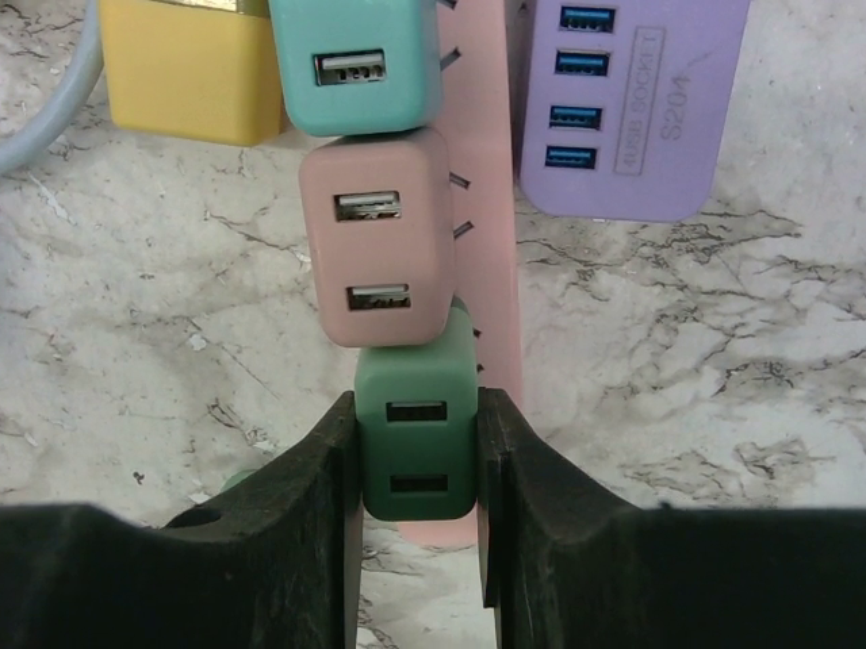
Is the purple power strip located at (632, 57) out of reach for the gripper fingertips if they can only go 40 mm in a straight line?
Yes.

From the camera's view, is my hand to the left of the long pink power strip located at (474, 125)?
Yes.

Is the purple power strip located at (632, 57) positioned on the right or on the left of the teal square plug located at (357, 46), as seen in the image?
right

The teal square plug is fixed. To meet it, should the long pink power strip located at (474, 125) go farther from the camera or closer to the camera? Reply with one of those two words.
closer

